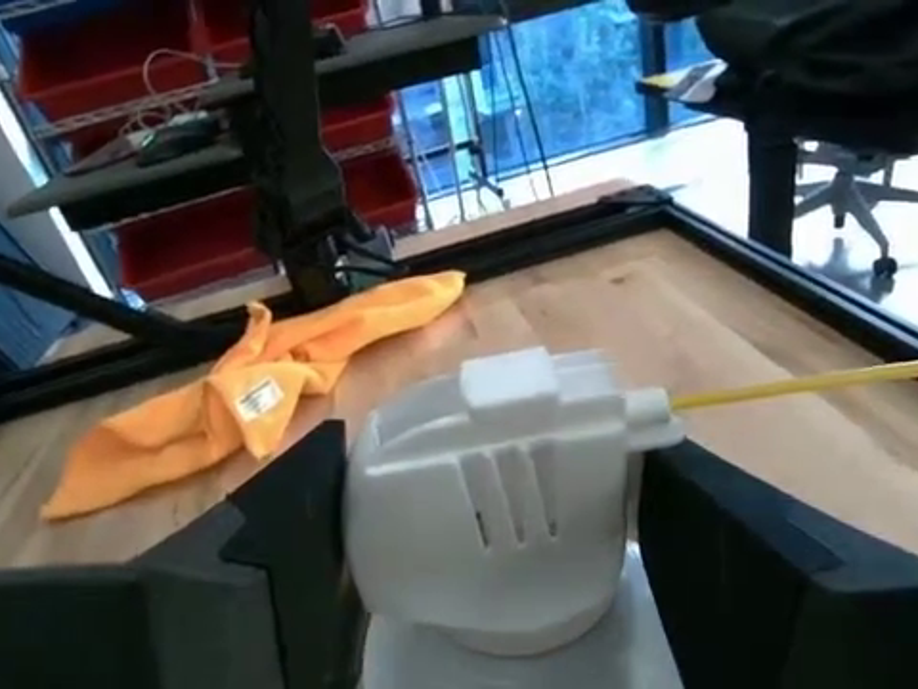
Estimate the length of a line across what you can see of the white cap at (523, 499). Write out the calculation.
Real size ≈ 4.4 cm
Opposite edges: (362, 428), (625, 544)
Size in pixels = √((625 − 362)² + (544 − 428)²) = 287 px
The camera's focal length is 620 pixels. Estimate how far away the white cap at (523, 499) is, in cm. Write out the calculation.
Distance from the camera = focal length × real size / size in pixels = 620 × 4.4 / 287 = 9.5 cm
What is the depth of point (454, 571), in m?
0.093
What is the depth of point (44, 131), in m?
2.089
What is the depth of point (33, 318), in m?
2.782
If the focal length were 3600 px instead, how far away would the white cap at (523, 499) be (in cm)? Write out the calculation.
Distance from the camera = focal length × real size / size in pixels = 3600 × 4.4 / 287 = 55.2 cm
